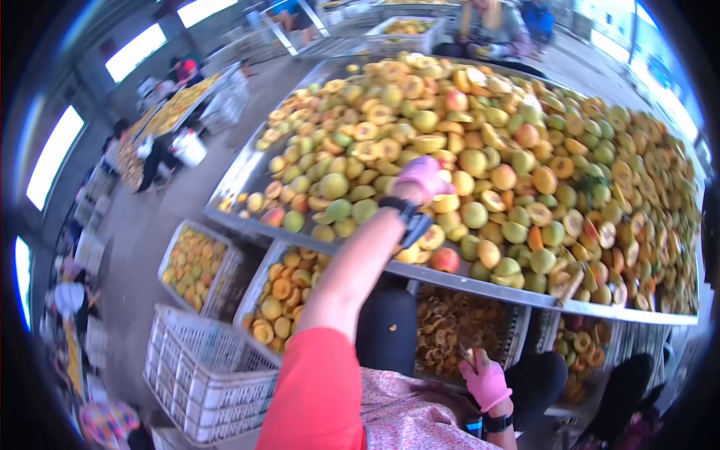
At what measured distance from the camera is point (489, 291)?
39.5 cm

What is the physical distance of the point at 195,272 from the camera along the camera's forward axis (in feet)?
2.589

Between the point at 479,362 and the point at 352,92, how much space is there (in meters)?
0.794

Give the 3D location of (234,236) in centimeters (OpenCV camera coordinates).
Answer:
(-70.4, 2.5, 107.4)

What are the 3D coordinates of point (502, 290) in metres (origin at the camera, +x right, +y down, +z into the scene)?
(0.265, 0.116, 0.391)

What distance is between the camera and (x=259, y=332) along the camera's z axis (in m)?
0.635

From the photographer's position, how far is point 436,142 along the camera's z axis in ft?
1.639

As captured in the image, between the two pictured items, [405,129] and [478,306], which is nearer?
[405,129]

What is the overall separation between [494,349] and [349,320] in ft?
1.891

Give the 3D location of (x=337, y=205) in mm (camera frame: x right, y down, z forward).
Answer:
(-71, -60, 528)

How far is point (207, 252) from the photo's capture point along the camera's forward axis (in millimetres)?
835

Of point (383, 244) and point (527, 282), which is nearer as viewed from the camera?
point (383, 244)

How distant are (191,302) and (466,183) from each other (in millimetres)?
1077

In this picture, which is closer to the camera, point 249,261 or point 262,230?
point 262,230

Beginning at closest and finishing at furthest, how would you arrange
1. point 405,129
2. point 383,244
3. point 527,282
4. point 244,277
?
point 383,244 < point 527,282 < point 405,129 < point 244,277

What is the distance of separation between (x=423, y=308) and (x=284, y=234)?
478 millimetres

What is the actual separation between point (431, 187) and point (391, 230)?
107mm

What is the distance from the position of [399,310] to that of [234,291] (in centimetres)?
75.8

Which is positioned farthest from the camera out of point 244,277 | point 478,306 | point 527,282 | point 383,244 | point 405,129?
point 244,277

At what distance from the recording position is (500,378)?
330 millimetres

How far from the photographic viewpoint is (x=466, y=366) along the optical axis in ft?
1.258

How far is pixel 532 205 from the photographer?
43.0cm

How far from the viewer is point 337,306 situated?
27.6cm
